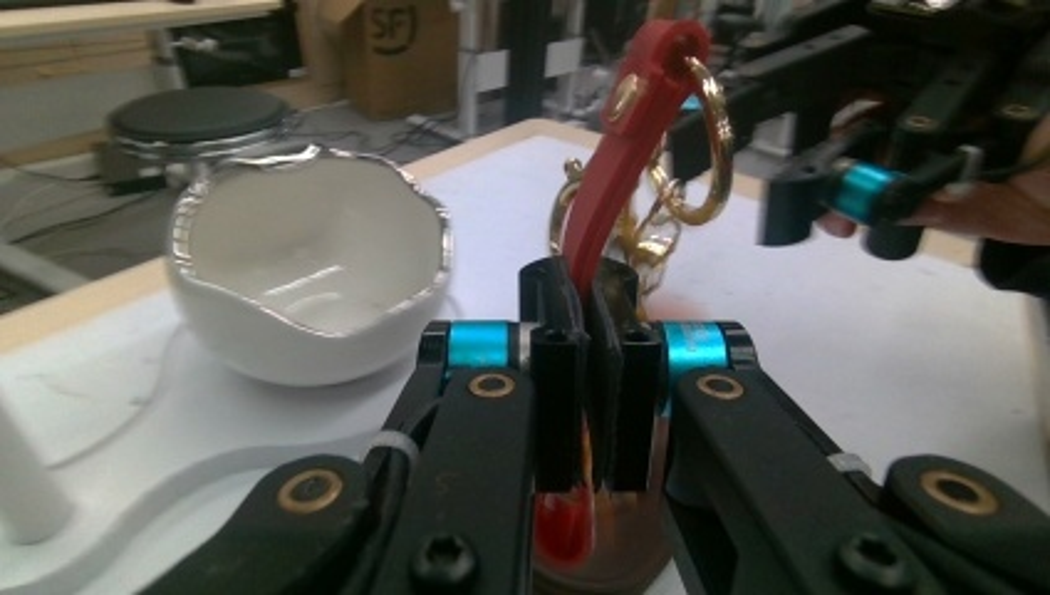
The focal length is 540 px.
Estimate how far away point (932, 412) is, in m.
0.322
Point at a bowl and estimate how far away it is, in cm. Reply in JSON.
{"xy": [308, 259], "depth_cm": 31.7}
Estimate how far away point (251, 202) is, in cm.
27.4
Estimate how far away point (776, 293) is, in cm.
41.8
